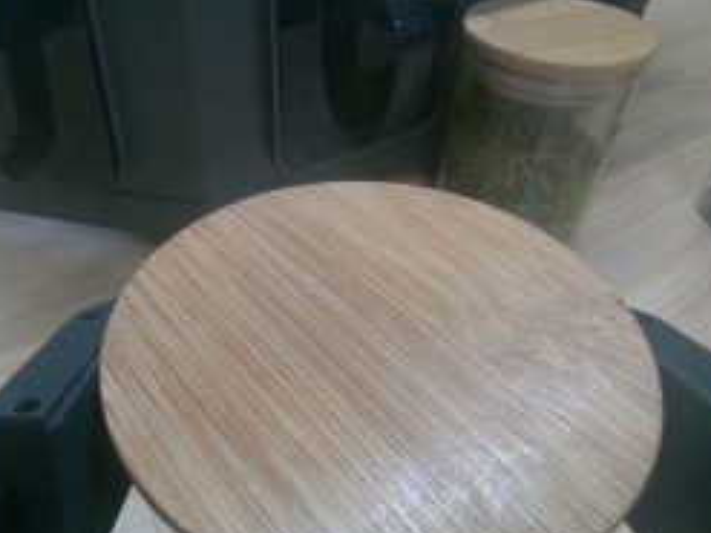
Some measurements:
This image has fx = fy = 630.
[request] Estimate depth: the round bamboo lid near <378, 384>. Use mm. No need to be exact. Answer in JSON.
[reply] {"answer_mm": 65}
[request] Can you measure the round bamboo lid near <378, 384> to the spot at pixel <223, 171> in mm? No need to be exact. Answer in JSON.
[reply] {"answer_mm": 150}
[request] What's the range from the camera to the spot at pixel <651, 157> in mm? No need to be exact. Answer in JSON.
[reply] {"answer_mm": 294}
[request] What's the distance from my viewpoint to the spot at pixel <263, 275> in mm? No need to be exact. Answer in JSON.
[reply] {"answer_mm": 77}
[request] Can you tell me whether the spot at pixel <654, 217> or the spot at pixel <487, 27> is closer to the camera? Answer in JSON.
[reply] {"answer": "spot at pixel <487, 27>"}
